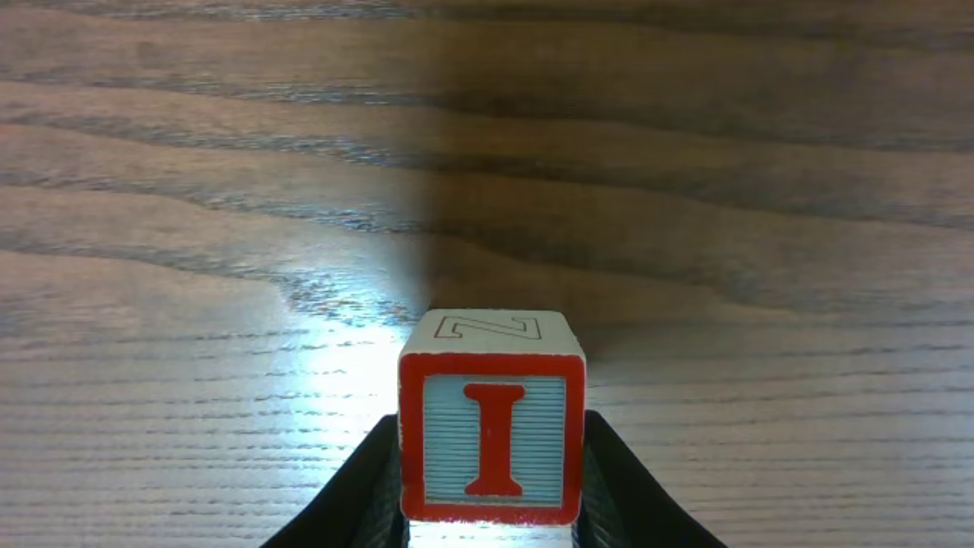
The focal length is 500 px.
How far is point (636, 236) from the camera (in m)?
0.101
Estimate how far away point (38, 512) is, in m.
0.127
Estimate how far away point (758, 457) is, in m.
0.115
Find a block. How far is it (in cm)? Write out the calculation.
Location: (492, 363)
Edge pixels: (399, 414), (582, 419)
Apparent size = sqrt((582 - 399)^2 + (419 - 414)^2) = 183 px
Physical size: about 2.9 cm
Distance = focal length * physical size / apparent size = 500 * 2.9 / 183 = 7.9 cm
